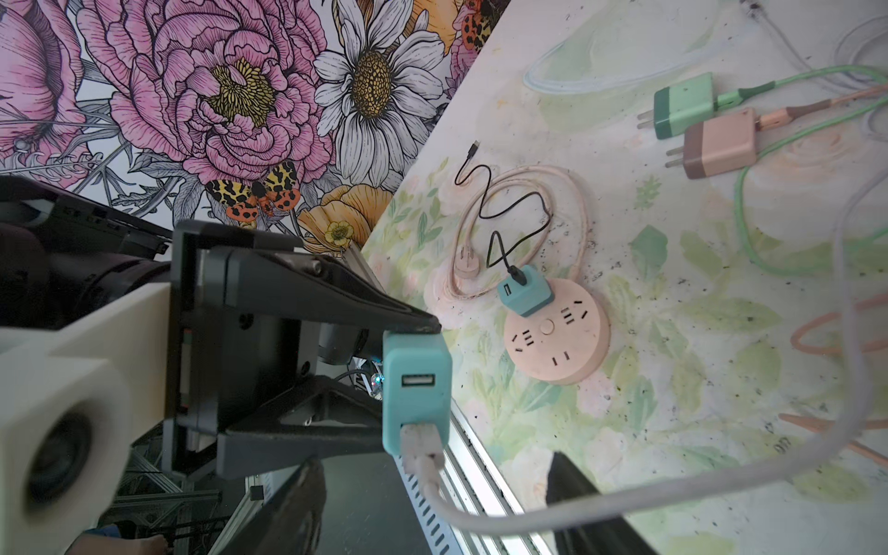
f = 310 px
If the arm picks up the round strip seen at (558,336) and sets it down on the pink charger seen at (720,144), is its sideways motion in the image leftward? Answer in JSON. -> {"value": "no"}
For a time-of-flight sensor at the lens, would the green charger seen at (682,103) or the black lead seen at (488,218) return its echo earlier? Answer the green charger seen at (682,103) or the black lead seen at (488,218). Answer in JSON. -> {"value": "the green charger"}
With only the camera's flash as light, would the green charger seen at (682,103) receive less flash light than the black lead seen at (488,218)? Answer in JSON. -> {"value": "no"}
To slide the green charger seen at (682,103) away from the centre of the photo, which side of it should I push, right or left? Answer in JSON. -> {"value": "left"}
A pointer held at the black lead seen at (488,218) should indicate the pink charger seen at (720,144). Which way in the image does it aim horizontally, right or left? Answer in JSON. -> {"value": "right"}
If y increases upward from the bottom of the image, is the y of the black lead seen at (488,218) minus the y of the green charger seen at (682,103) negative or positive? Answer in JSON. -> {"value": "negative"}
